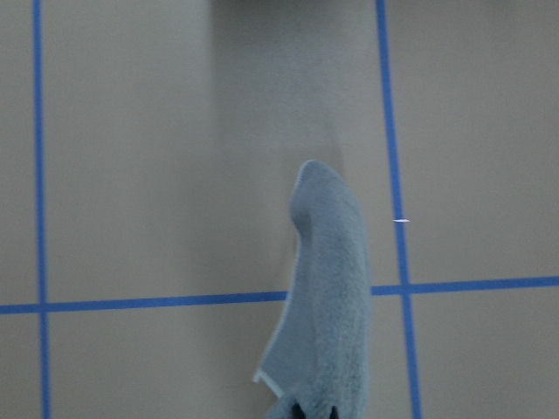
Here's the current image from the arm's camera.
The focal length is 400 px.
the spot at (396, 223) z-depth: 43.3 cm
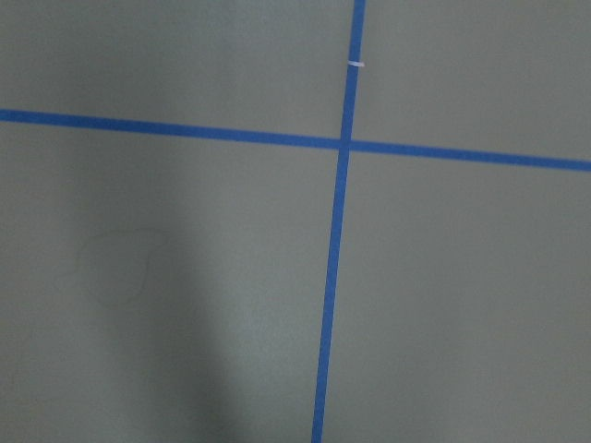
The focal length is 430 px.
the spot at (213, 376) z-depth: 40.4 cm
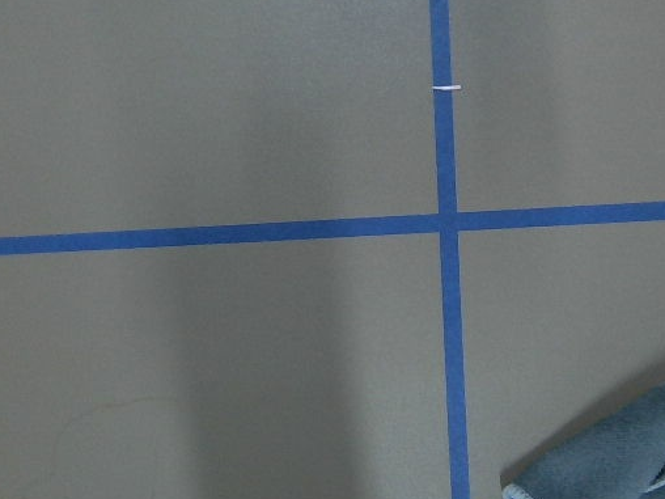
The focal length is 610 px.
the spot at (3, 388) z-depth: 35.8 cm
